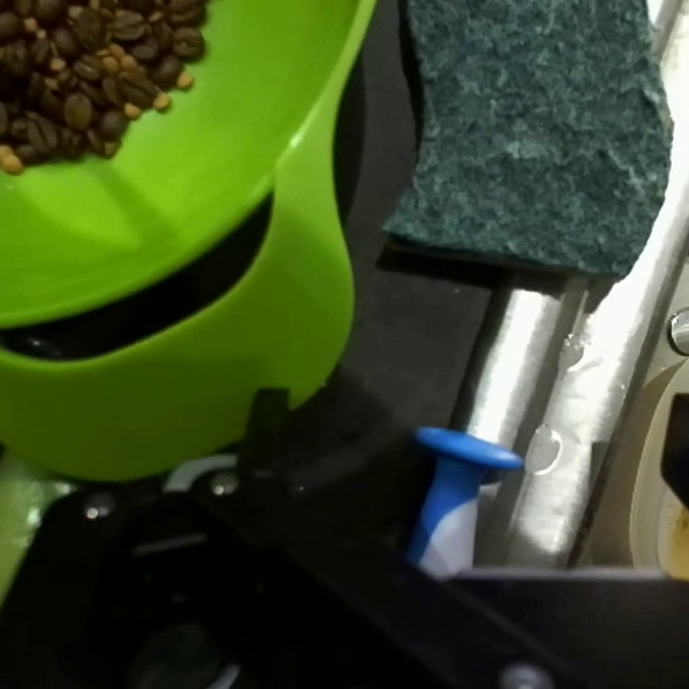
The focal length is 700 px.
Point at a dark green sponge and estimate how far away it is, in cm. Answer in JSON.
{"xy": [544, 149], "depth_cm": 18.5}
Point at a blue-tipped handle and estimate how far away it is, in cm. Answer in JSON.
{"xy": [467, 455], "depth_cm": 18.1}
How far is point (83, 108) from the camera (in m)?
0.203
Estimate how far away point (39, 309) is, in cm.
14.5
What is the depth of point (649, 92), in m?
0.178
